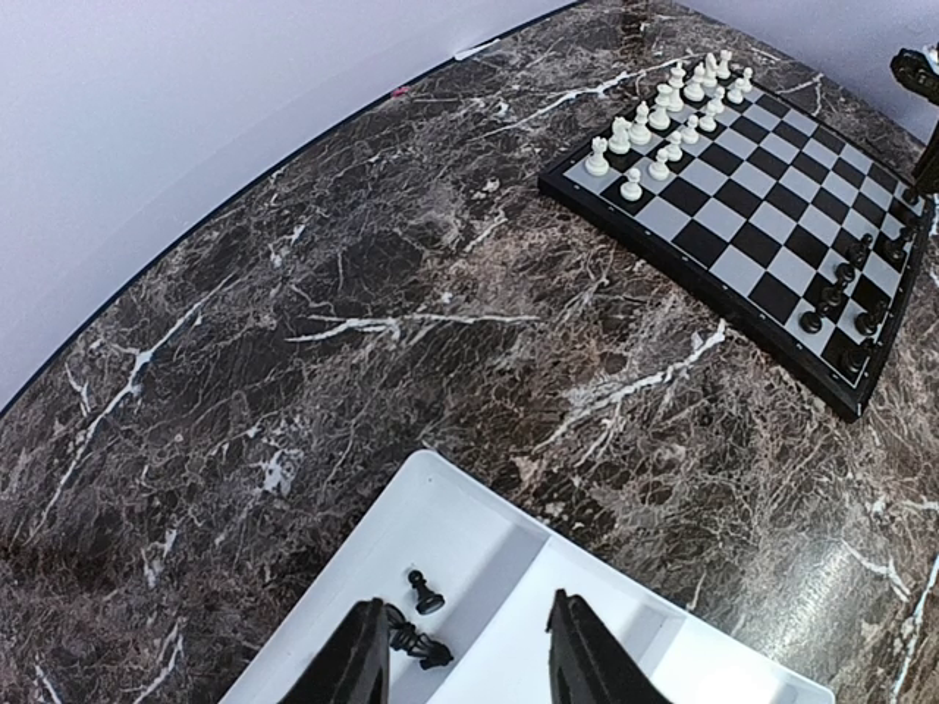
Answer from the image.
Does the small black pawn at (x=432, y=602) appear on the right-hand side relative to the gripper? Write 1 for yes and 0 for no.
0

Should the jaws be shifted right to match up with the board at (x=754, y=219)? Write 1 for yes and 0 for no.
1

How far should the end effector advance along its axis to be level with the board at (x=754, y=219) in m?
0.270 metres.

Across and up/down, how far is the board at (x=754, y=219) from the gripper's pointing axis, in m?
Right: 0.215 metres / up: 0.048 metres.

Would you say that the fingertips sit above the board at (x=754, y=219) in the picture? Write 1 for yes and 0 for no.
0.

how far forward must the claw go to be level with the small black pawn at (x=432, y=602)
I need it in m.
0.102 metres.

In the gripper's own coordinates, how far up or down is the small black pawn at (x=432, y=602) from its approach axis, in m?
Down: 0.125 metres.

